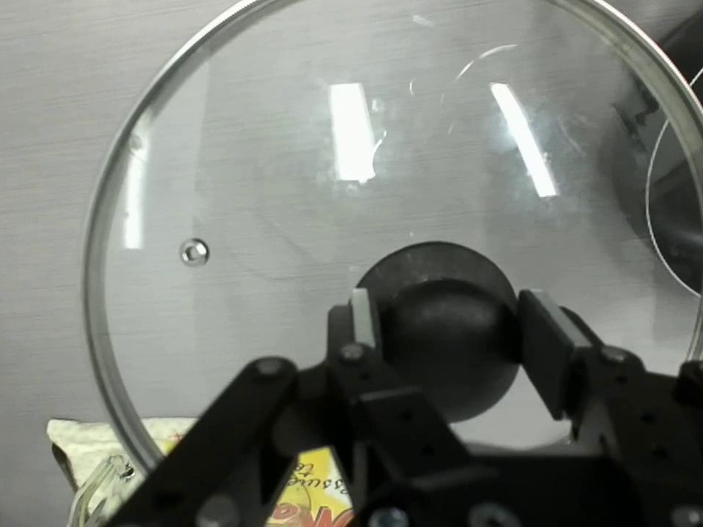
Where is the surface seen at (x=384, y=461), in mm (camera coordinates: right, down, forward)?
(6, 33, 91)

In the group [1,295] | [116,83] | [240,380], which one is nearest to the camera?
[240,380]

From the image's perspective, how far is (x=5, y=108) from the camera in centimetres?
52.3

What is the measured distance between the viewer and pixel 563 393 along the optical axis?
13.7 cm

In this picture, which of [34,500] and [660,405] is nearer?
[660,405]

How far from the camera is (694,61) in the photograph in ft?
1.192

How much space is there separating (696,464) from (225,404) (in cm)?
8.2

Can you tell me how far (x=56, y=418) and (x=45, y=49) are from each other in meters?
0.464

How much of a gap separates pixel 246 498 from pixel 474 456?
40 mm

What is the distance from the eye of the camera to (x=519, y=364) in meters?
0.164

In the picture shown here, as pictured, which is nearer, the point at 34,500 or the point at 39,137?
the point at 39,137

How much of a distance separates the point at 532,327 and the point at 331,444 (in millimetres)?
71

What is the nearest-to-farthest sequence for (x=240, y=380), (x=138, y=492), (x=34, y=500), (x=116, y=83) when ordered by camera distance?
1. (x=138, y=492)
2. (x=240, y=380)
3. (x=116, y=83)
4. (x=34, y=500)

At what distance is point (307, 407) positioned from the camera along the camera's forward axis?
0.115m

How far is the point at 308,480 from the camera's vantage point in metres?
0.717

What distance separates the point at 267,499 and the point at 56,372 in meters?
0.668

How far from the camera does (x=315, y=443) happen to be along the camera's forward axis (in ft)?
0.389

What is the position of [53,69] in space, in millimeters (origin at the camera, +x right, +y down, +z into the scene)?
(-279, -182, 501)

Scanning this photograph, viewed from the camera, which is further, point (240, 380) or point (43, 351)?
point (43, 351)

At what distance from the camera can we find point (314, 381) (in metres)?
0.122

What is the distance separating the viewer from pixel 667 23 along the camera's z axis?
0.433 meters

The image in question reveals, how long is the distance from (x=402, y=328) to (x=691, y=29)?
15.30 inches

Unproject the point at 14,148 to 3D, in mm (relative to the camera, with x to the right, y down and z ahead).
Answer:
(-340, -116, 540)
